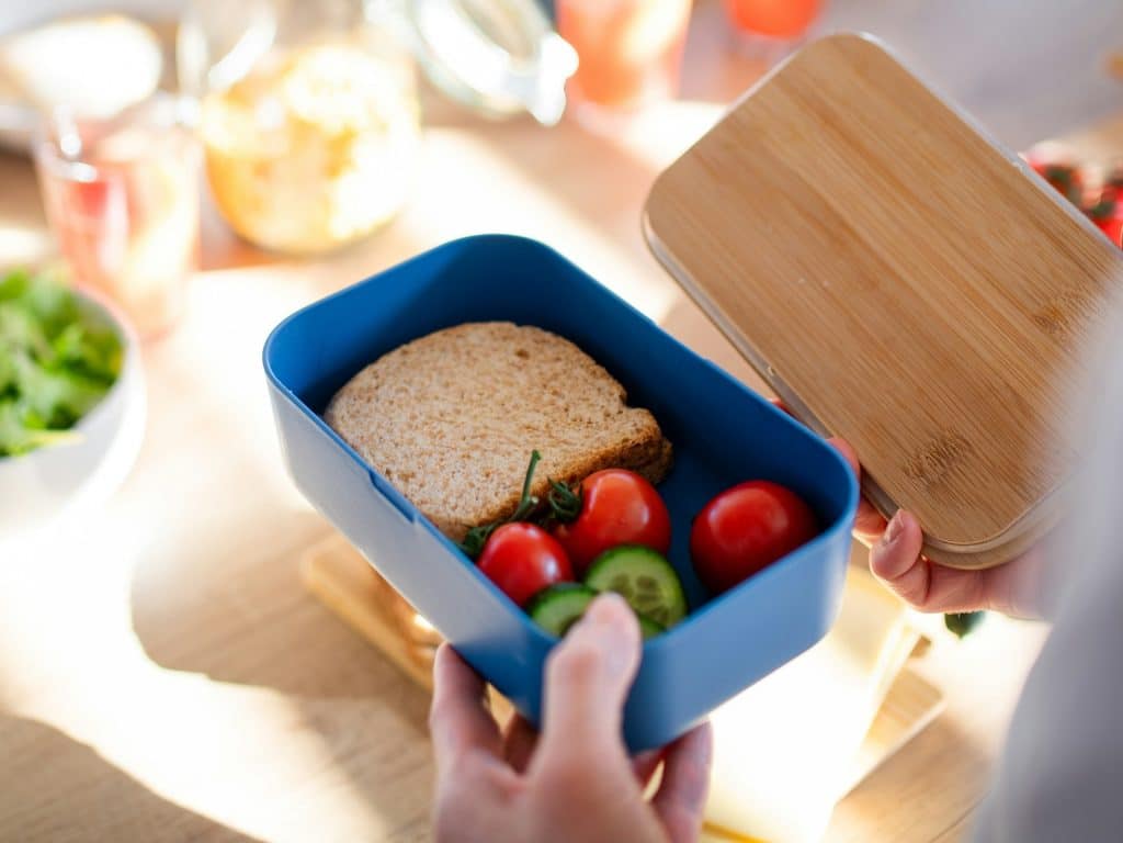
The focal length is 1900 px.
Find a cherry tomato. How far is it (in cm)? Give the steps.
Position in the image: (747, 531)
Edges: (694, 564), (802, 501)
Size in pixels = √((802 - 694)² + (564 - 501)²) = 125 px
Real size ≈ 3.5 cm
Distance from the camera = focal length × real size / size in pixels = 1900 × 3.5 / 125 = 53.2 cm
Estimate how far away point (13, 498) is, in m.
0.70
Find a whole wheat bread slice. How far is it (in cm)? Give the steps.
Position in the image: (489, 419)
Edges: (325, 416), (658, 426)
Size in pixels = √((658 - 325)² + (426 - 416)²) = 333 px
Real size ≈ 10.3 cm
Distance from the camera = focal length × real size / size in pixels = 1900 × 10.3 / 333 = 58.8 cm
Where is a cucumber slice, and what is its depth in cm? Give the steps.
Position in the image: (641, 582)
Edges: (598, 557), (685, 609)
Size in pixels = √((685 - 598)² + (609 - 557)²) = 101 px
Real size ≈ 2.8 cm
Distance from the camera = focal length × real size / size in pixels = 1900 × 2.8 / 101 = 52.7 cm
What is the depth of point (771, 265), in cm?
62.7
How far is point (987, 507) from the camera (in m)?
0.57
